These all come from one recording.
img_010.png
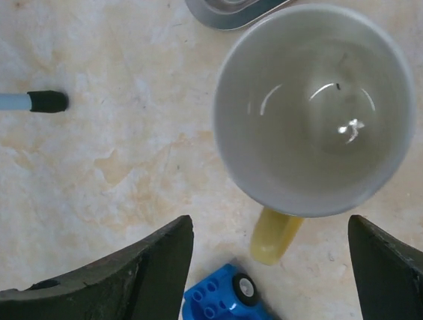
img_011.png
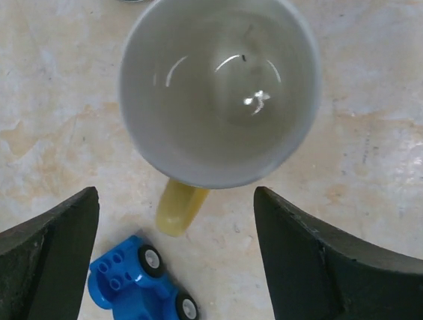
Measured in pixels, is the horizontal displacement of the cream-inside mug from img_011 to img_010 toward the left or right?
right

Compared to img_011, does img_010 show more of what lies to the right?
no

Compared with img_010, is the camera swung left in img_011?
no

